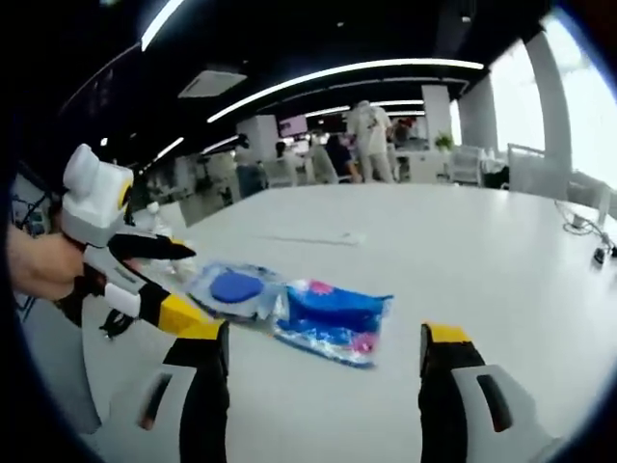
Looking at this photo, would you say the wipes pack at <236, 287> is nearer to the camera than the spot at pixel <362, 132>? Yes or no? Yes
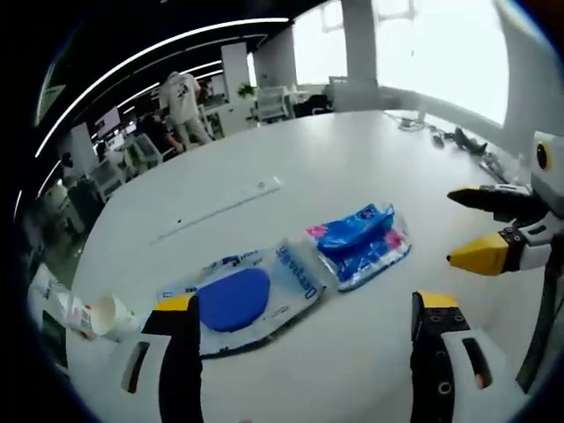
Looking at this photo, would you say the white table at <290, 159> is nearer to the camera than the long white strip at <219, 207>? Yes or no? No
